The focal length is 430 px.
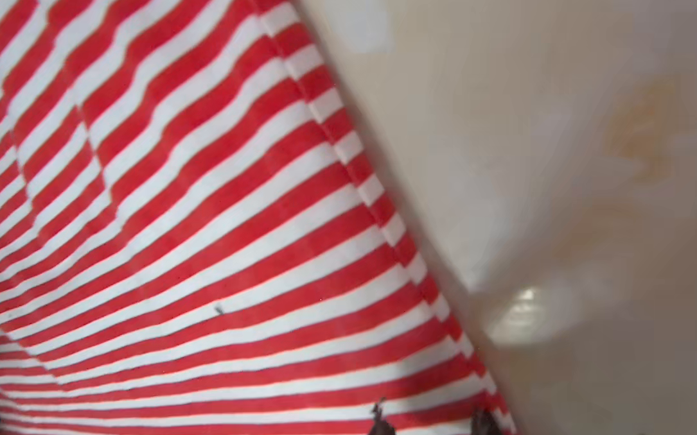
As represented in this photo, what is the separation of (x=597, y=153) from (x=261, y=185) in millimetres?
76

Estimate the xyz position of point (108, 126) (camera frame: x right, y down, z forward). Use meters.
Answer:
(-0.063, -0.024, 0.130)

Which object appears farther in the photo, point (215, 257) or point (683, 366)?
point (215, 257)

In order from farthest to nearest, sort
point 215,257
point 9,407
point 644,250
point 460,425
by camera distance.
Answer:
point 9,407, point 215,257, point 460,425, point 644,250

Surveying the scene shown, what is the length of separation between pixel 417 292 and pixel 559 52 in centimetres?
5.6

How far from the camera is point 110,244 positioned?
16.1 cm

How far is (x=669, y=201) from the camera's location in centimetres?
6.0

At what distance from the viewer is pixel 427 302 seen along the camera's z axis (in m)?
0.10

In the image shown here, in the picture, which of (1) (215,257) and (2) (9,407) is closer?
(1) (215,257)

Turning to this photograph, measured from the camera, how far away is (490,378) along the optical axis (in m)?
0.09

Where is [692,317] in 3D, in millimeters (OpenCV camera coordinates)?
(58, 16, 64)

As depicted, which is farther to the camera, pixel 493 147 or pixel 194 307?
pixel 194 307

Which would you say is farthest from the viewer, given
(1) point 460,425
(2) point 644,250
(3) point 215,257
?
(3) point 215,257

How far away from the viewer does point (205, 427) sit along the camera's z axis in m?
0.17

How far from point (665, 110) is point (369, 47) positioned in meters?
0.05

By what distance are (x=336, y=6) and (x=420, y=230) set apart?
46mm

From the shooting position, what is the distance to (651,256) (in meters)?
0.07

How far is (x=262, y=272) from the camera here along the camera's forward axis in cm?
12.3

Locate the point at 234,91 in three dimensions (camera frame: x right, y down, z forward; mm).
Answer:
(-25, -27, 103)

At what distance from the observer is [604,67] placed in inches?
2.36

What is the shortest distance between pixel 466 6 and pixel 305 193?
5.3 centimetres

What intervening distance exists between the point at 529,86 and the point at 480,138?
1.3 cm

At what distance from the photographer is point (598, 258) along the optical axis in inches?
2.78
